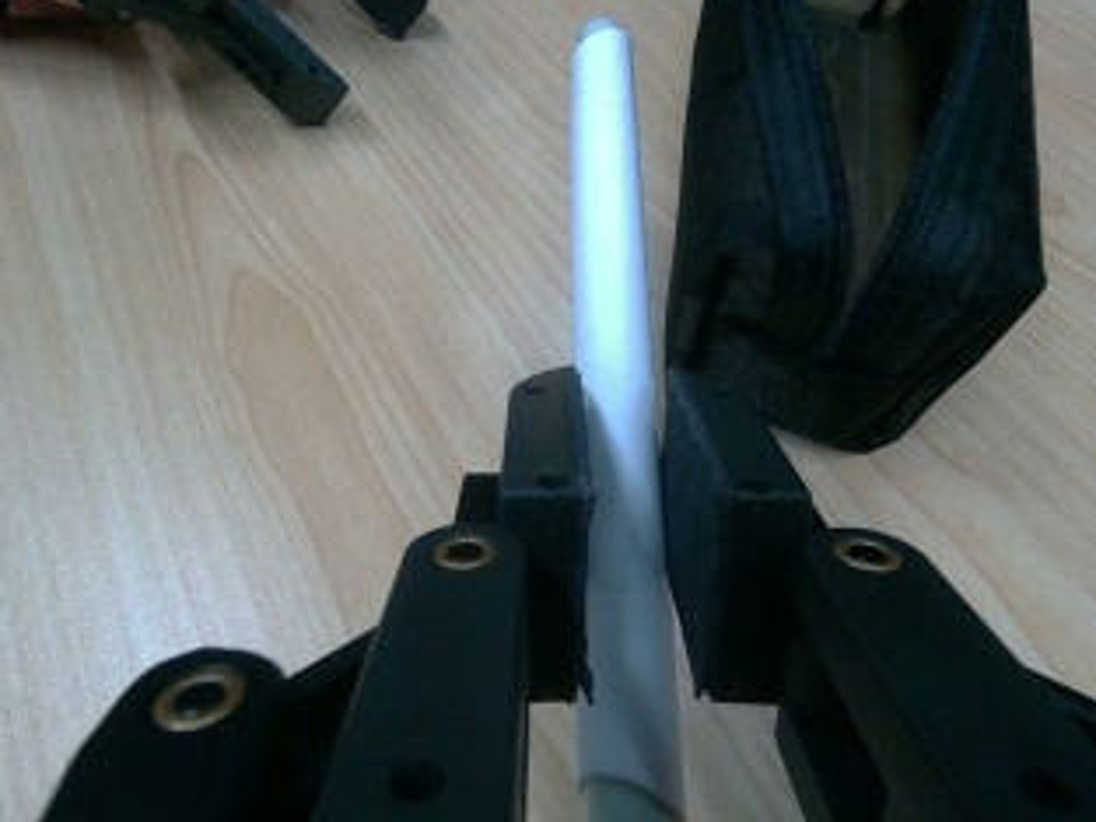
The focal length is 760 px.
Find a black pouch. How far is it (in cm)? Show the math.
Location: (859, 274)
Opposite edges: (681, 216), (1038, 216)
Span in the image = 1038 - 681 = 357 px
True span ~ 6.5 cm
Distance from the camera = focal length * true span / span in the image = 760 * 6.5 / 357 = 13.8 cm
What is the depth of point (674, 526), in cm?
9.2
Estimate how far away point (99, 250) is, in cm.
21.9
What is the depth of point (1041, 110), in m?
0.255
